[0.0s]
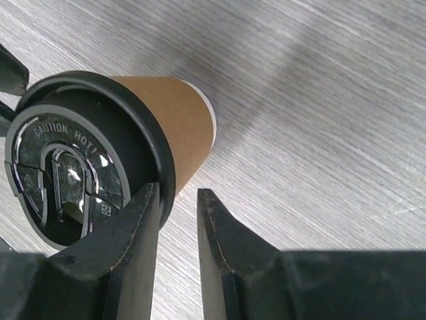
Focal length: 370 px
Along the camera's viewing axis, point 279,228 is 9.6 in out.
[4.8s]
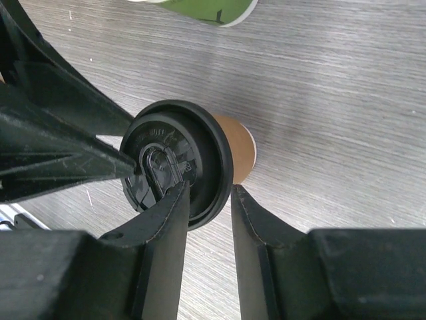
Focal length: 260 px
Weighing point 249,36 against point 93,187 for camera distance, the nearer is point 249,36.
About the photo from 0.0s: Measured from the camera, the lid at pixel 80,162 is 5.8 in away.
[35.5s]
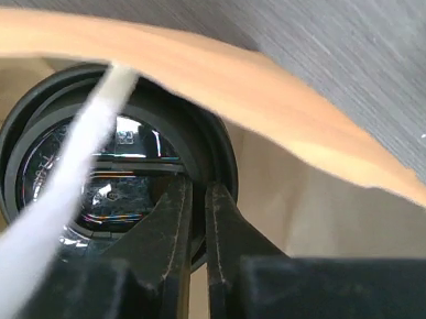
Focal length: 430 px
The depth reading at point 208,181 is 5.6 in.
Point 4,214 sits 5.9 in from the camera.
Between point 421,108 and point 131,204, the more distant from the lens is point 421,108.
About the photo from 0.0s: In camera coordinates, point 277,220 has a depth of 9.5 in.
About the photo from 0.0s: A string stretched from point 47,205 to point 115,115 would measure 2.2 in.
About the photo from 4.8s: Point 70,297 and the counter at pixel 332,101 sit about 8.5 in from each other.
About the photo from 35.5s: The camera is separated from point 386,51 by 12.8 in.
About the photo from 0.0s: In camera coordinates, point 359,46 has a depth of 7.6 in.
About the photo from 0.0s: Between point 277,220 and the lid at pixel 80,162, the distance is 5.5 in.
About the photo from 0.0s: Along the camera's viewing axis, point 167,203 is 6.2 in out.
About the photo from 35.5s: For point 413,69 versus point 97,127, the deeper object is point 413,69.
